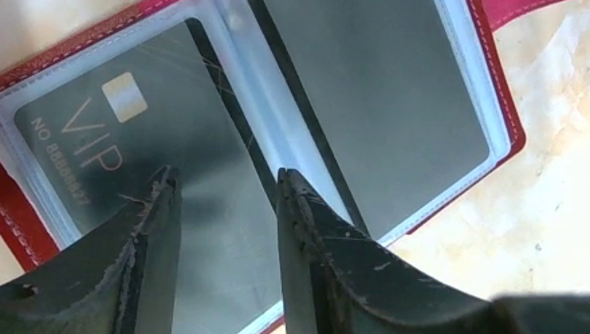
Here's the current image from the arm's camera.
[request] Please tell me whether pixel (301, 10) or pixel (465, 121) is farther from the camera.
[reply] pixel (465, 121)
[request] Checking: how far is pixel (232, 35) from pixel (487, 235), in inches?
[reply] 4.8 inches
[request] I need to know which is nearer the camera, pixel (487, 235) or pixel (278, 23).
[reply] pixel (278, 23)
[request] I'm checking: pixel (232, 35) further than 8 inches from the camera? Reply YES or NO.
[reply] NO
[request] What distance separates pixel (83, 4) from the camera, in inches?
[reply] 5.5 inches
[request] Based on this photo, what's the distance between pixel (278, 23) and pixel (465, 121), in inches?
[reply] 2.8 inches
